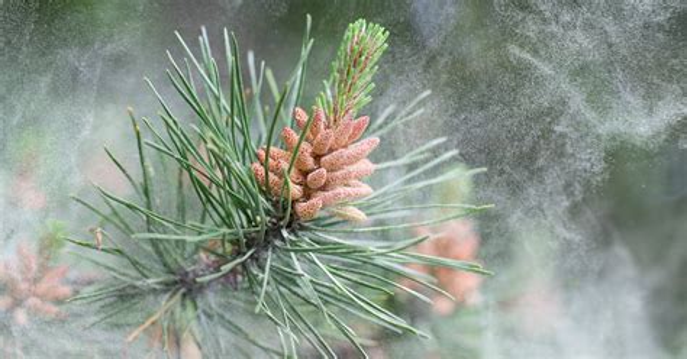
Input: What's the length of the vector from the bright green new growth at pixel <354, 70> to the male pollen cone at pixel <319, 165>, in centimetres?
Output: 3.7
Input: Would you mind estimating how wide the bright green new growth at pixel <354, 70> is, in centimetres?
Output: 1.4
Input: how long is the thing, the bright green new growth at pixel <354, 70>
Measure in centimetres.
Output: 3.5
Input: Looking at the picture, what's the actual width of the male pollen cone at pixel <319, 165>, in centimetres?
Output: 4.3
